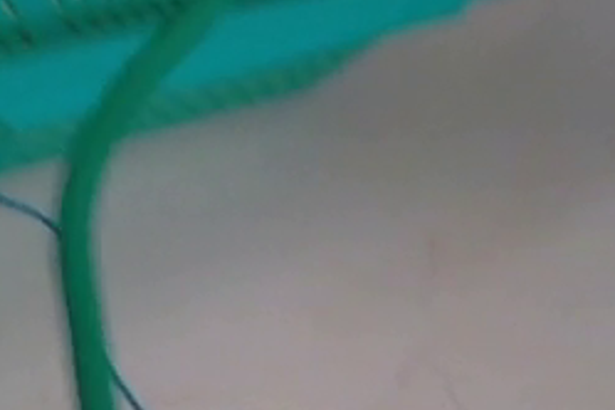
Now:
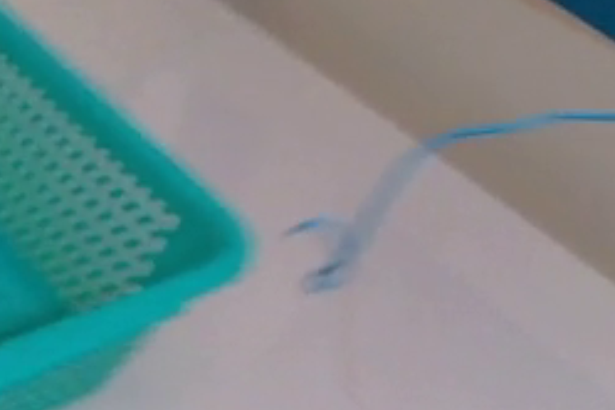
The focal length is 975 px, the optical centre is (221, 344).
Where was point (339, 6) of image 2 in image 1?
out of view
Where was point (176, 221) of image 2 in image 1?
out of view
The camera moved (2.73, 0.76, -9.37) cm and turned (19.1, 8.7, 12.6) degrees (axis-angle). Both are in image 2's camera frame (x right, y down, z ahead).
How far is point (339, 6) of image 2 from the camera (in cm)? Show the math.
Match in image 1: out of view, so can't triangulate
Estimated depth ~ 87.2 cm
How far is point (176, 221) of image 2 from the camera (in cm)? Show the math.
Match in image 1: out of view, so can't triangulate
Estimated depth ~ 43.9 cm
